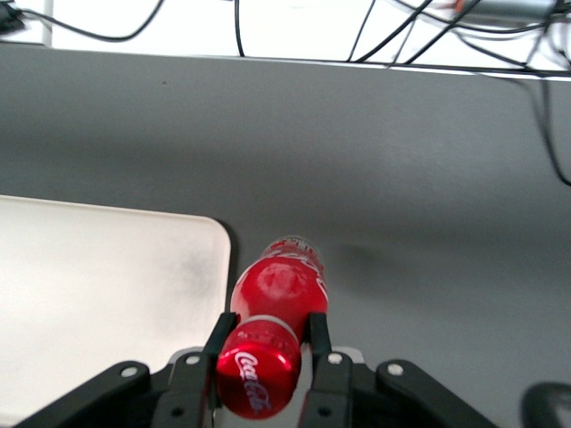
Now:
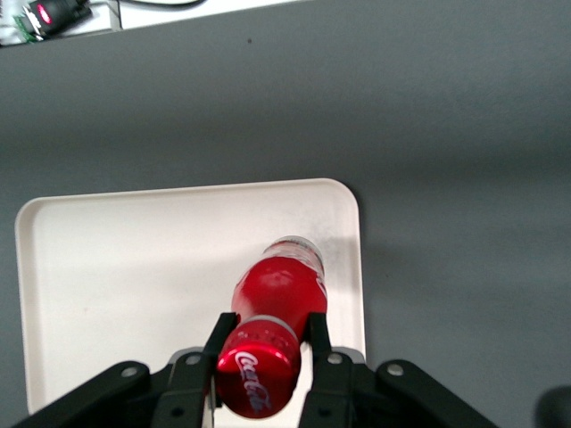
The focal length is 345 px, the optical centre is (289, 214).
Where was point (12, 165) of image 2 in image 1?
out of view
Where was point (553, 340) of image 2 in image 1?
hidden
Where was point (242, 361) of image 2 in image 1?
moved
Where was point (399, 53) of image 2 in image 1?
[288, 124]
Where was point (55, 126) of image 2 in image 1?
out of view
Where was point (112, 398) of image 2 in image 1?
on the gripper
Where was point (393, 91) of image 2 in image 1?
[278, 155]
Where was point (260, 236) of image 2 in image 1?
[147, 260]
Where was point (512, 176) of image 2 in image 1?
[363, 244]
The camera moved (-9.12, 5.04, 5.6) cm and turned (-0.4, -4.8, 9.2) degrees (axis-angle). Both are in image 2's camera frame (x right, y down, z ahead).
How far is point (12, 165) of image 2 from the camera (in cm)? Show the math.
Match in image 1: out of view, so can't triangulate
Depth ≈ 38.6 cm
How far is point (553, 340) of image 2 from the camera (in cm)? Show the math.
Match in image 1: hidden, so can't triangulate
Depth ≈ 32.0 cm
